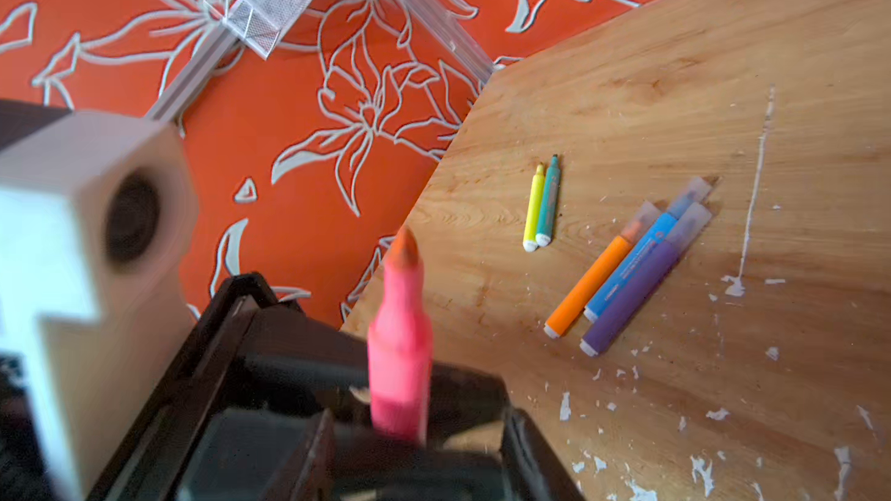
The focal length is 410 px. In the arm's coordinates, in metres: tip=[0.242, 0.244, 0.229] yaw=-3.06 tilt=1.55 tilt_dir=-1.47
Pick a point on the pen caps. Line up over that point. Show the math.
Pen caps: at (691, 223)
Going straight down, the gripper lands at: (414, 432)
Error right in the image ≈ 0.084 m
Error up in the image ≈ 0.200 m
Image right, in the arm's axes = (cos(yaw), sin(yaw)) = (cos(-3.06), sin(-3.06)) = (-0.997, -0.082)
Image up, in the arm's axes = (-sin(yaw), cos(yaw)) = (0.082, -0.997)
Move = error right × image right + error up × image up = 0.084 × (-0.997, -0.082) + 0.200 × (0.082, -0.997) = (-0.067, -0.206) m
New position = tip + move = (0.242, 0.244) + (-0.067, -0.206) = (0.175, 0.038) m
Distance to move = √((-0.067)² + (-0.206)²) = 0.217 m
Lined up before the move (within 0.02 m)? 0.217 ≥ 0.02, so no
